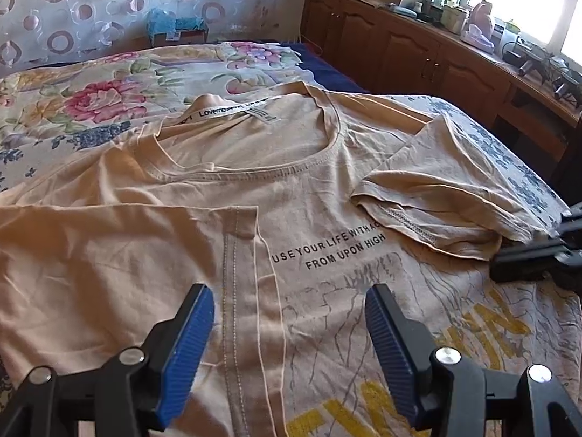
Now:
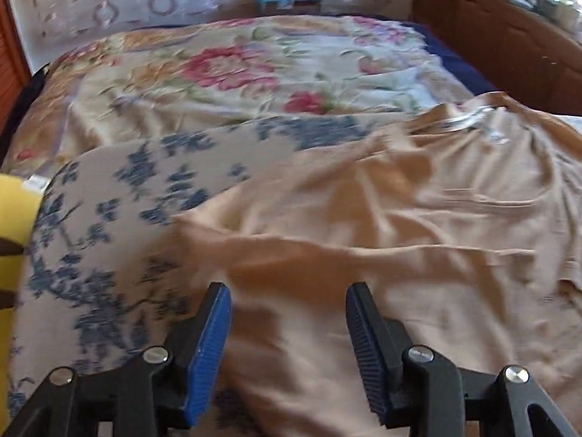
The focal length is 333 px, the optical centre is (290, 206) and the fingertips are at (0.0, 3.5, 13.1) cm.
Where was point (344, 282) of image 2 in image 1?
[54, 235]
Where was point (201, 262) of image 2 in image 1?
out of view
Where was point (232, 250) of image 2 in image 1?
out of view
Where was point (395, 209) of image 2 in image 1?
[128, 186]
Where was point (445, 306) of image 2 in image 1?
[141, 256]
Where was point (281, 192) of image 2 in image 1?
[47, 182]
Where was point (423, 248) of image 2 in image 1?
[115, 206]
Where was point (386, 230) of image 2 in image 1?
[110, 200]
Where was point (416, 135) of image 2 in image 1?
[175, 126]
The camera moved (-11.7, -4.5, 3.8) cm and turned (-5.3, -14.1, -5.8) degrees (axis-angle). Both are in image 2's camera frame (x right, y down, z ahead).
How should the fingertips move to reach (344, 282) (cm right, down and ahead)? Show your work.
In image 1: (54, 235)
Lens distortion: too large to triangulate
Depth by eye ~ 14.4 cm
Right of the camera = (x - centre x) * depth / focal length = (344 - 290) * 14.4 / 333 = 2.3 cm
Down from the camera = (y - centre y) * depth / focal length = (282 - 206) * 14.4 / 333 = 3.3 cm
Offset = (right, down, depth) - fingertips = (2.3, 3.3, 14.4) - (0.0, 3.5, 13.1) = (2.3, -0.2, 1.3) cm
Would the fingertips close on that exact spot? maybe
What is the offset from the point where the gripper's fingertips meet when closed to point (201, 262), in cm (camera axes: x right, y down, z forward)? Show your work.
In image 1: out of view, so can't triangulate
Depth by eye ~ 14.8 cm
Right of the camera ~ -4.1 cm
Down from the camera ~ 2.6 cm
Offset = (right, down, depth) - fingertips = (-4.1, 2.6, 14.8) - (0.0, 3.5, 13.1) = (-4.1, -0.9, 1.7) cm
Would the fingertips close on that exact spot? no
